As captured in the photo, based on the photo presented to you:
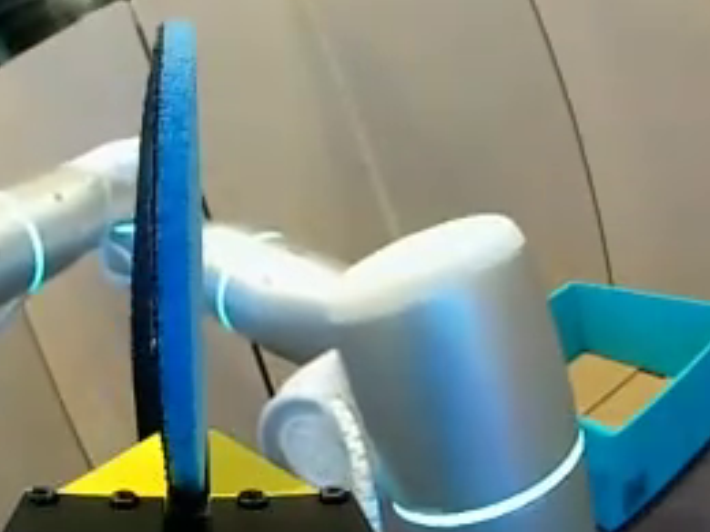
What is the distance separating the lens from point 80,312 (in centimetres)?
180.7

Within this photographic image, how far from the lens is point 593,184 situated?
210.0 centimetres

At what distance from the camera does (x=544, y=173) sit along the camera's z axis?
2.08 metres

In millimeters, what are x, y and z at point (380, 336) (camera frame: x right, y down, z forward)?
(11, 28, 225)

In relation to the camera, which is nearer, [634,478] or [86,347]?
[634,478]

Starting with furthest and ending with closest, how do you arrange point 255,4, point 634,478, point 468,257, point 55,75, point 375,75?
1. point 375,75
2. point 255,4
3. point 55,75
4. point 634,478
5. point 468,257

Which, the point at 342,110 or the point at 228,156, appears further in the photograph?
the point at 342,110

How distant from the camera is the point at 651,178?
199.8 cm

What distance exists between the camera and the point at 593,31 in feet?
6.25

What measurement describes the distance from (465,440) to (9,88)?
1.92 m

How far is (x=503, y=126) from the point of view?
6.650ft

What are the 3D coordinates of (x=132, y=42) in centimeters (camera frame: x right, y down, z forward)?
(-64.4, -67.8, 153.8)

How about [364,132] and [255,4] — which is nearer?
[255,4]

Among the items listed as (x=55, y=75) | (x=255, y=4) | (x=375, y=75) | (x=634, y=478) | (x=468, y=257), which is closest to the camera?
(x=468, y=257)

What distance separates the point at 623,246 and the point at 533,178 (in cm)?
48.0

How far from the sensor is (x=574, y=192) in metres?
2.10

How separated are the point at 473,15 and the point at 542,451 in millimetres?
1991

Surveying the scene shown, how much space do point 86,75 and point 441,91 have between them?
121.3 cm

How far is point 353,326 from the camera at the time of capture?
0.23 meters

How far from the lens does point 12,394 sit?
1824 mm

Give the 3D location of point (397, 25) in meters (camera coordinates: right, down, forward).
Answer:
(0.184, -0.834, 1.919)

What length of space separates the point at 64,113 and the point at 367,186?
1.06m

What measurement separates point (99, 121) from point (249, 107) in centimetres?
48.2
